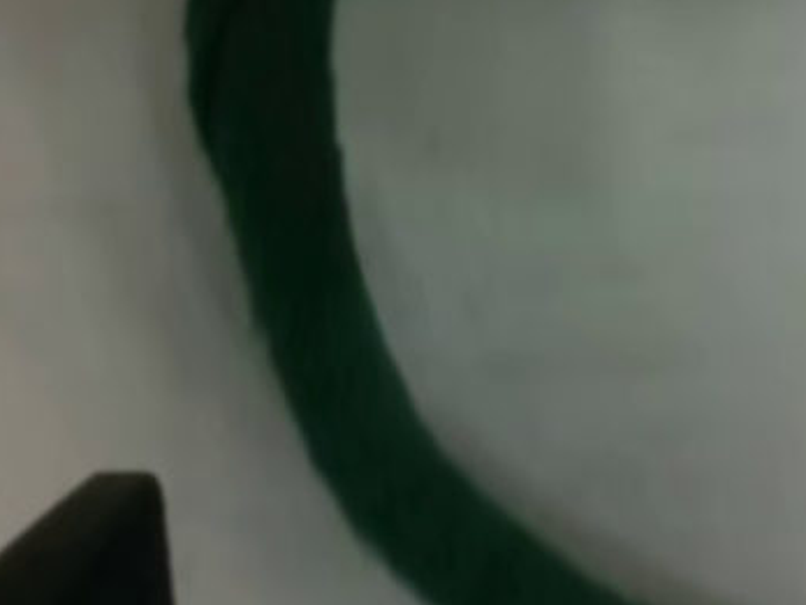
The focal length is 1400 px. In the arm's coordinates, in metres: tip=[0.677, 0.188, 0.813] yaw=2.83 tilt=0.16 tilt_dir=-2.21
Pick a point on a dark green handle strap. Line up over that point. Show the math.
Dark green handle strap: at (288, 244)
Where the gripper would land: (504, 260)
Error right in the image ~ -0.033 m
Error up in the image ~ 0.004 m
Image right, in the arm's axes = (cos(yaw), sin(yaw)) = (cos(2.83), sin(2.83)) = (-0.952, 0.307)
Image up, in the arm's axes = (-sin(yaw), cos(yaw)) = (-0.307, -0.952)
Move = error right * image right + error up * image up = -0.033 * (-0.952, 0.307) + 0.004 * (-0.307, -0.952) = (0.030, -0.014) m
Goal = tip + move = (0.677, 0.188) + (0.030, -0.014) = (0.707, 0.174) m
Distance to move = sqrt(0.030**2 + (-0.014)**2) = 0.033 m
Lined up before moving (within 0.02 m)? 0.033 >= 0.02, so no
